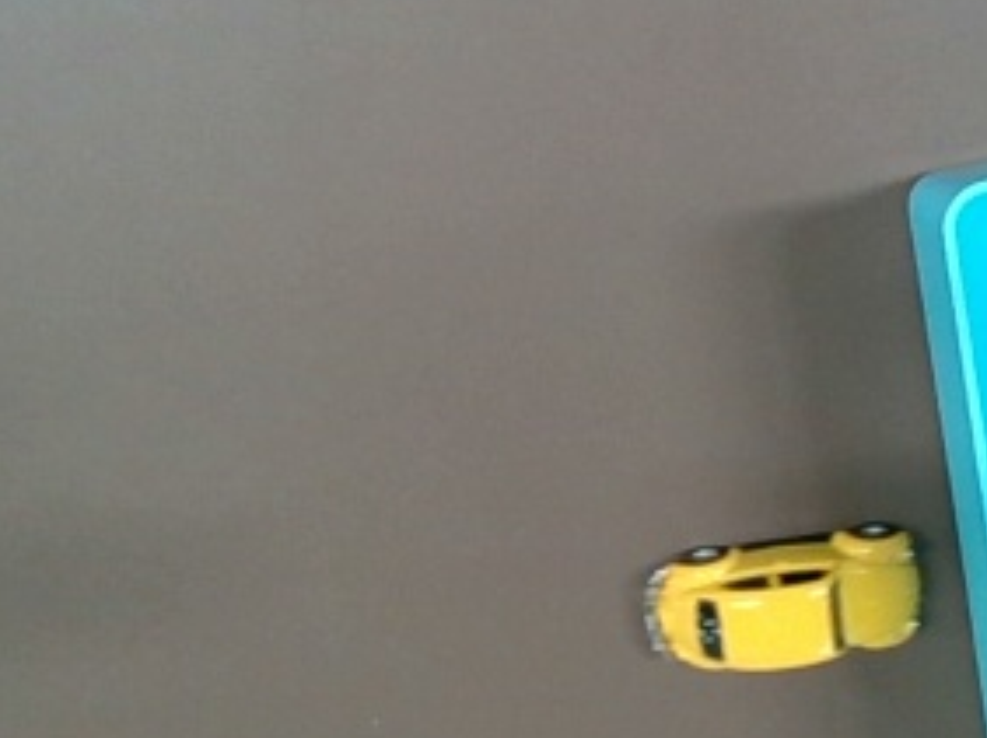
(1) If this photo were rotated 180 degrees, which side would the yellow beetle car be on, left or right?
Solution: Left.
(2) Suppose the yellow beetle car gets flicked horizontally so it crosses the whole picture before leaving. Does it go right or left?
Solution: Left.
